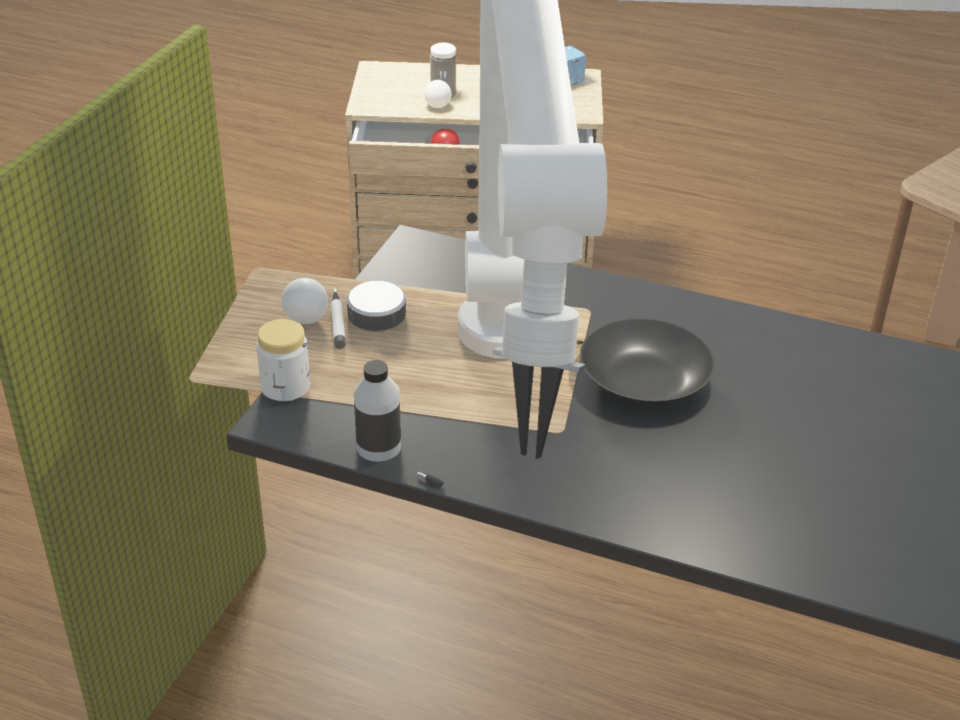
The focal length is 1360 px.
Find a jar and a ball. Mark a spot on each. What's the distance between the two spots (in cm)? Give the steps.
Jar: pixel (283, 360), depth ≈ 177.0 cm
Ball: pixel (304, 301), depth ≈ 191.1 cm
Difference across the image ≈ 8.4 cm
Depth difference = 191.1 − 177.0 = 14.1 cm
Straight-line distance = √(difference across the image² + depth difference²) = √(8.4² + 14.1²) = 16.4 cm
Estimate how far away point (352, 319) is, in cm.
194.6
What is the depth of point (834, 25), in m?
4.935
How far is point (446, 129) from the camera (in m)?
3.272
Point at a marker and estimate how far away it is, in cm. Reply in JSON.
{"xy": [337, 322], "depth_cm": 193.5}
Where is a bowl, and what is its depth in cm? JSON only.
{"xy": [647, 360], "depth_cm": 189.8}
